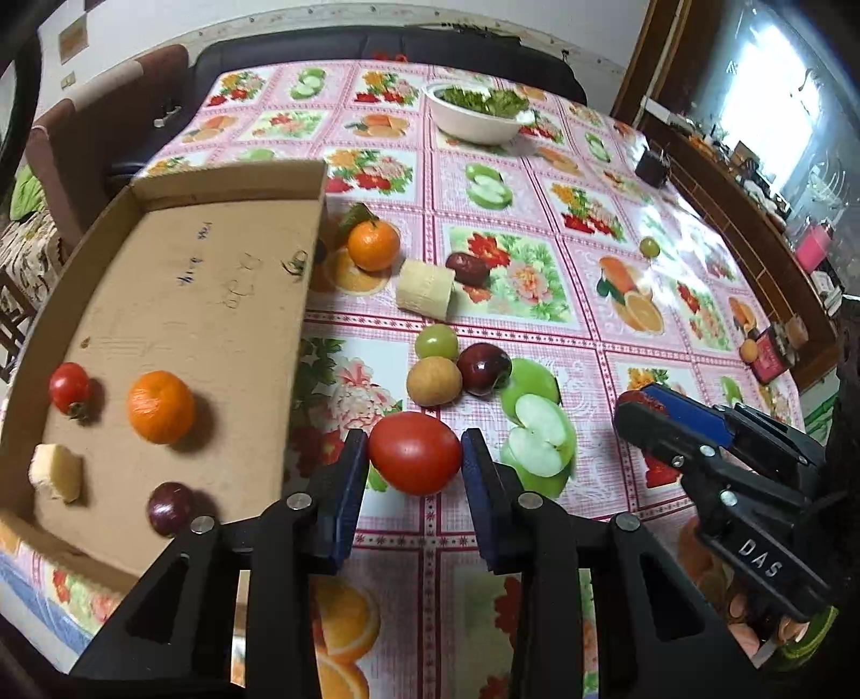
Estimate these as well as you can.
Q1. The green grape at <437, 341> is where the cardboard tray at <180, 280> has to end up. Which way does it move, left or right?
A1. Right

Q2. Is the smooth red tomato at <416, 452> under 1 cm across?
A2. No

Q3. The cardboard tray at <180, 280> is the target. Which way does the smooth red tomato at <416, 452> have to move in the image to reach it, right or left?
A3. Left

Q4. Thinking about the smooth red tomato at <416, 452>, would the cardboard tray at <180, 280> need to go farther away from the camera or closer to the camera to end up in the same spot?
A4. Closer

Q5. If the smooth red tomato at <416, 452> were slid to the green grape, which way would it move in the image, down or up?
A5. Up

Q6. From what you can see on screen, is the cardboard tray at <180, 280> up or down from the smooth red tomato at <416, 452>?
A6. Up

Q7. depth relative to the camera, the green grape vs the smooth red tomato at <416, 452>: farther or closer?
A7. Farther

